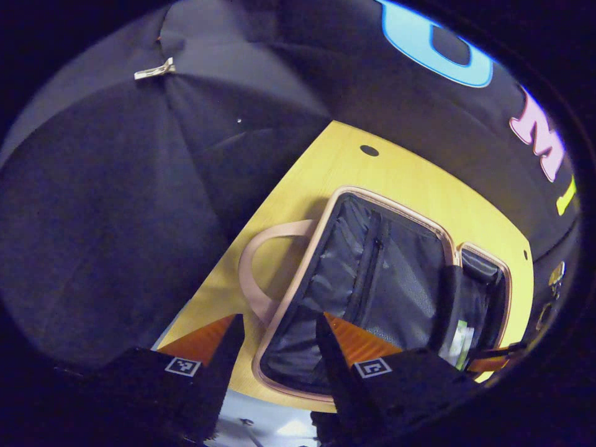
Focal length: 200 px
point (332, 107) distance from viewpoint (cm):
51.6
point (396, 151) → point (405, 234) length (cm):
39.5
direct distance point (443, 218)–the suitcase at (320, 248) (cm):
35.7
